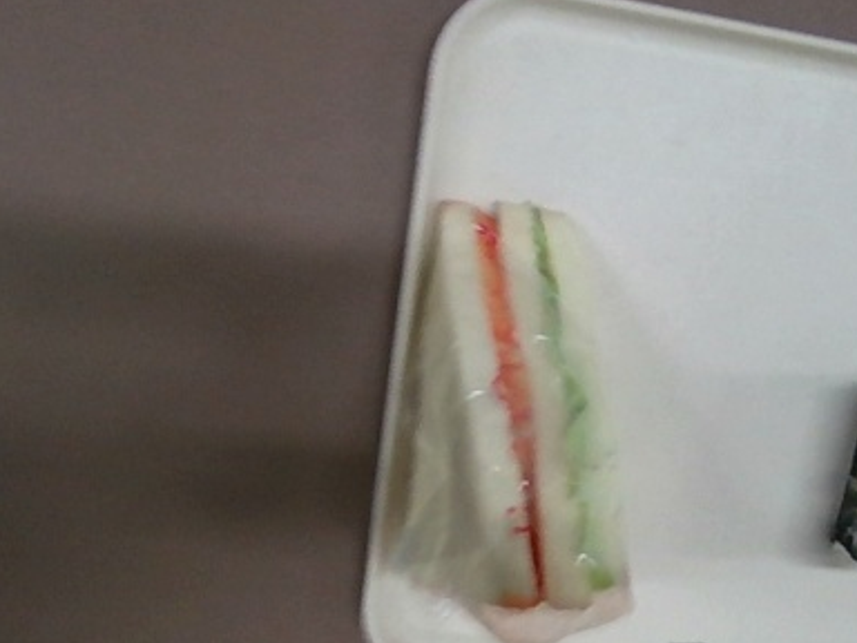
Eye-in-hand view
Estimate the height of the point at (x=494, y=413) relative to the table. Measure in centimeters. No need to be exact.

6 cm

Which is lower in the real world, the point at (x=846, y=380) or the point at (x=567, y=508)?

the point at (x=846, y=380)

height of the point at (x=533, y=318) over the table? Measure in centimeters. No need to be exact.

4 cm

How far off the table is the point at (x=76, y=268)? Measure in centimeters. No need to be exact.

0 cm

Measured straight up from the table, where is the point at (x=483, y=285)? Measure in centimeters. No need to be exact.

3 cm

